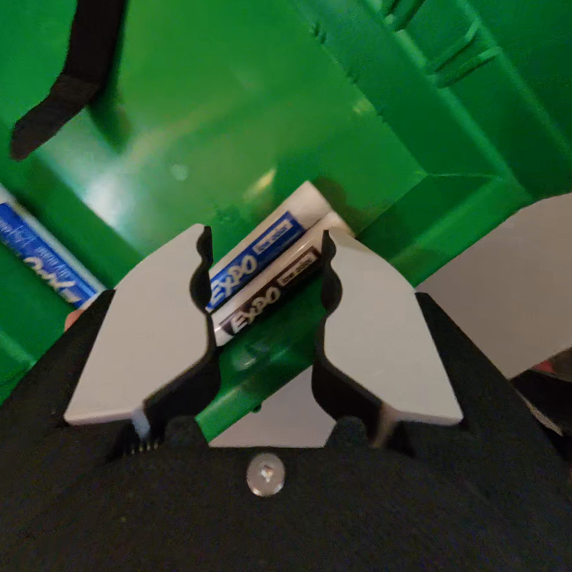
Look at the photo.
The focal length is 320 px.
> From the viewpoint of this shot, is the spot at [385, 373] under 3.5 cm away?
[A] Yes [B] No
B
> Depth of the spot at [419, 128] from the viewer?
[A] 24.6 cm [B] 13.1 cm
B
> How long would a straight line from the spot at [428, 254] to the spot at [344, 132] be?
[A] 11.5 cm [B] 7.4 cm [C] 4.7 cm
B
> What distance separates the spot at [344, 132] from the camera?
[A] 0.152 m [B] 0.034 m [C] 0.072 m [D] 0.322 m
A
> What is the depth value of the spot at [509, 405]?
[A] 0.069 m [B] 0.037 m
A
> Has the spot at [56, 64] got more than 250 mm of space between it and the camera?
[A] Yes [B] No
B
